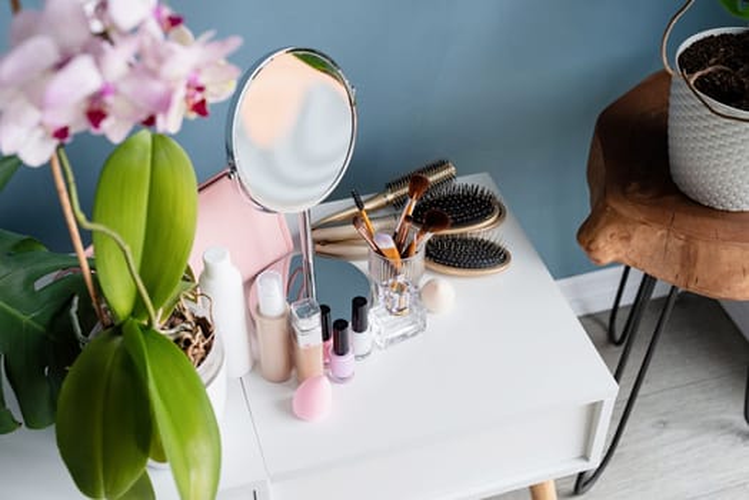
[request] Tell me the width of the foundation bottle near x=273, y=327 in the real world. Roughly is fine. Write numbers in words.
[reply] Four centimetres
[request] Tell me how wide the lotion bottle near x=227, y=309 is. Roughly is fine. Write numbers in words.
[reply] Four centimetres
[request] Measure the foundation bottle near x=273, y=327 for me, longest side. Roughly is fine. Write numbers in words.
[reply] Twelve centimetres
